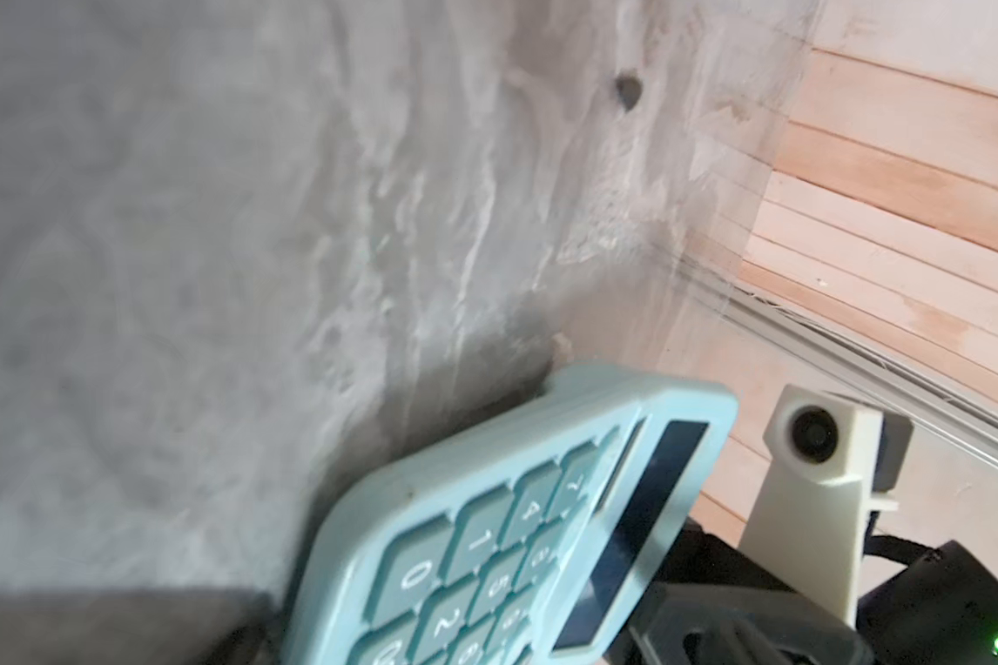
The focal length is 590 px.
Q1. I'm trying to aim at the light blue calculator at pixel (483,562) — tell me the sideways and up/down shift. (in mm)
A1. 1 mm to the left, then 0 mm up

Q2. How far must the jaws travel forward to reach the level of the light blue calculator at pixel (483,562)? (in mm)
A2. ~15 mm

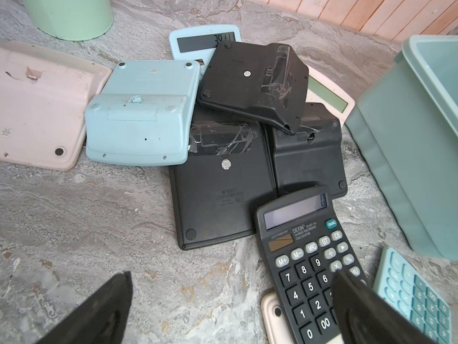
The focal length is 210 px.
Q3. I'm trying to aim at the light blue calculator at pixel (139,115) — tell me the sideways and up/down shift. (in mm)
A3. 98 mm to the left, then 25 mm up

Q4. How far must the jaws travel forward to reach the level of the black calculator at pixel (305,248)? (in mm)
A4. ~115 mm

